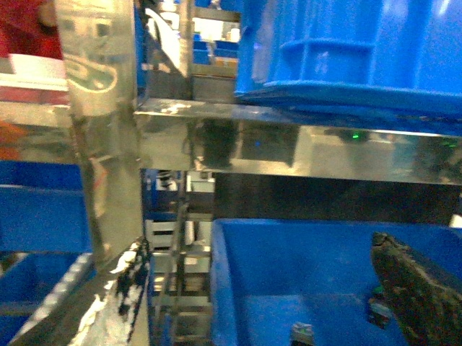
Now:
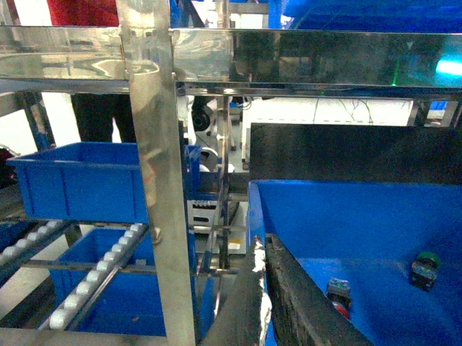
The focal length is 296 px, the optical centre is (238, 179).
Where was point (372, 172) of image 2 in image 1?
[334, 211]
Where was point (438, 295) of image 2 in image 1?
[393, 332]
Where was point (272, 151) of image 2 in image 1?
[237, 189]
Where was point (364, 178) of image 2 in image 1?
[327, 217]
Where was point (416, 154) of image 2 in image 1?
[375, 195]
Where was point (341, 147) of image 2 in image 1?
[307, 187]
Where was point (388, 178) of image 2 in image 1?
[350, 217]
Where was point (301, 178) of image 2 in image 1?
[266, 216]
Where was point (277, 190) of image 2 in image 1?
[241, 230]
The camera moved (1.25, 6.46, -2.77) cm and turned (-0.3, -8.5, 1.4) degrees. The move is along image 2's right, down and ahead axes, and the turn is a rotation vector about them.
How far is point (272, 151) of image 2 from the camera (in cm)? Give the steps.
Match in image 1: (237, 189)
Lens distortion: small
With the camera's turn undone = (237, 189) rotated by (0.3, 8.5, -1.4) degrees = (281, 187)
Parallax in y = 187 − 151 = 36 px
Pixels from centre = 187 − 179 = 8 px
Depth = (focal length × move down − pixels from centre × move ahead) ÷ parallax = (296 × 6.46 − 8 × (-2.77)) ÷ 36 = (1912.16 − (-22.16)) ÷ 36 = 1934.32 ÷ 36 = 53.7 cm
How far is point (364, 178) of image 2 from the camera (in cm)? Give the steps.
Match in image 1: (327, 217)
Lens distortion: small
With the camera's turn undone = (327, 217) rotated by (0.3, 8.5, -1.4) degrees = (378, 215)
Parallax in y = 215 − 178 = 37 px
Pixels from centre = 215 − 179 = 36 px
Depth = (focal length × move down − pixels from centre × move ahead) ÷ parallax = (296 × 6.46 − 36 × (-2.77)) ÷ 37 = (1912.16 − (-99.72)) ÷ 37 = 2011.88 ÷ 37 = 54.4 cm
